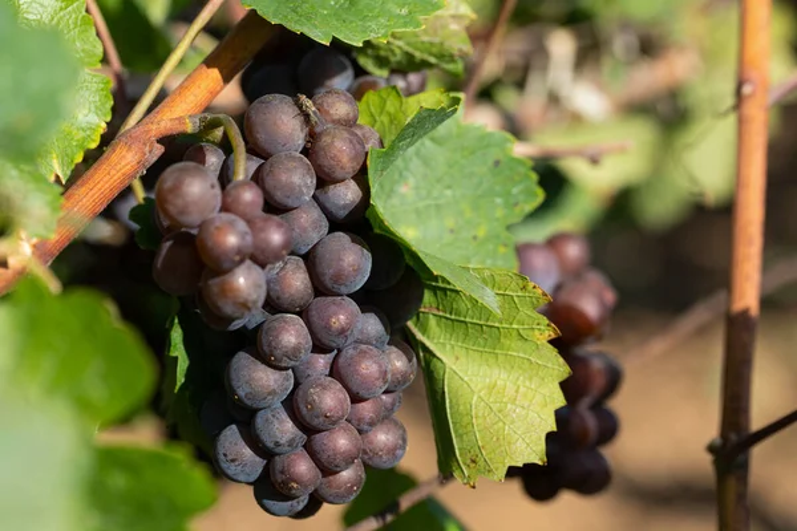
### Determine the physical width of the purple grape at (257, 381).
Approximately 1.5 cm.

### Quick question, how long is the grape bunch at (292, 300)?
Approximately 9.5 cm.

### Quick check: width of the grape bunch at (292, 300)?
Approximately 5.8 cm.

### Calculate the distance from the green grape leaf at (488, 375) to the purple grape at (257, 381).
Approximately 6.3 cm.

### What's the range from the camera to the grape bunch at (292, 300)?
Approximately 32.1 cm.

